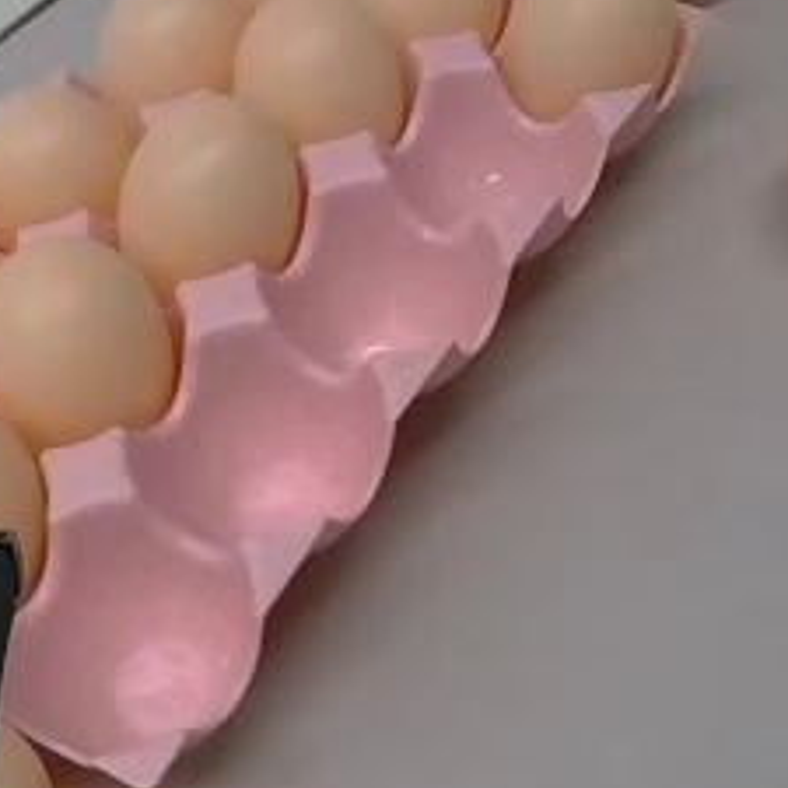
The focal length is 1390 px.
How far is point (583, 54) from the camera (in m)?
0.30
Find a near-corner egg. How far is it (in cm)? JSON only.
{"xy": [211, 187], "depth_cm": 27.5}
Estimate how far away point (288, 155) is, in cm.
28.4
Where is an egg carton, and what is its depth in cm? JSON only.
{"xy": [187, 520], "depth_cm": 25.4}
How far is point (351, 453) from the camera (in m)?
0.26
